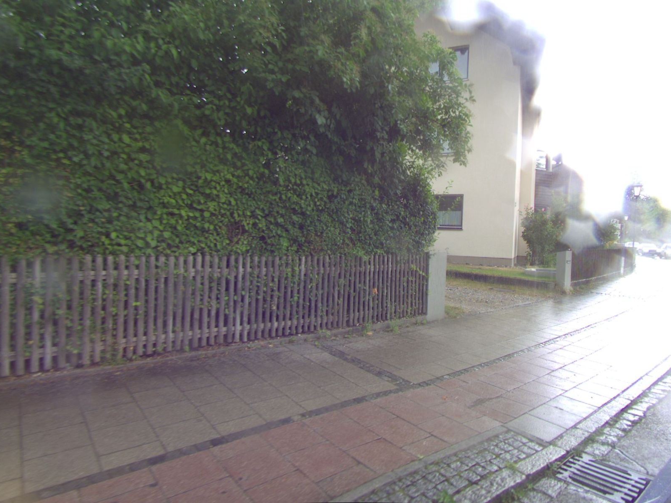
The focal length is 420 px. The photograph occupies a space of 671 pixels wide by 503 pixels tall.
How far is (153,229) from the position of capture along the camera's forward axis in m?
4.37

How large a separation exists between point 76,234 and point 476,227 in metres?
14.9

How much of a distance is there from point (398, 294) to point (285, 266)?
2148 millimetres

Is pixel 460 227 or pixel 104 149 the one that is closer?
pixel 104 149

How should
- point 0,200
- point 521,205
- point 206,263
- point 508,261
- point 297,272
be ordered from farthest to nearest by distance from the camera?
point 521,205 > point 508,261 > point 297,272 > point 206,263 > point 0,200

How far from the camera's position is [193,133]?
4.52 metres

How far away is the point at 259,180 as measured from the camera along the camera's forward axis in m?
5.62

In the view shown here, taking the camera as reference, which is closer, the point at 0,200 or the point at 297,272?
the point at 0,200

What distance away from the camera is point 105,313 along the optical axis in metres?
4.05

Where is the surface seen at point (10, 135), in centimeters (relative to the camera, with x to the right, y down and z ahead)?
(-280, -97, 372)

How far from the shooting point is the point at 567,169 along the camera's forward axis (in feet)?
146

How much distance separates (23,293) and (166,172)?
5.36 feet

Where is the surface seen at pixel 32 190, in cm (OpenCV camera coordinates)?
(-259, -51, 370)

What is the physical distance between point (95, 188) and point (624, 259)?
64.2ft

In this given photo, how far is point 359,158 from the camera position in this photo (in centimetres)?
630

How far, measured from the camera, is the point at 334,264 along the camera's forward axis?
18.9 ft

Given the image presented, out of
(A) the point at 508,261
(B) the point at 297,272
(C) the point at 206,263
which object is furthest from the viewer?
(A) the point at 508,261

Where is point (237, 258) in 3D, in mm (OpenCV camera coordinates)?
(-1119, 80, 4843)

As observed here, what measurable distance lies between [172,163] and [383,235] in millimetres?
3184

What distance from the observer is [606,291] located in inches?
451

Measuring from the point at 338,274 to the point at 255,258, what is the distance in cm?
132

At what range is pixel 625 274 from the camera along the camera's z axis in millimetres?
16440

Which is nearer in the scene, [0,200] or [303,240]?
[0,200]
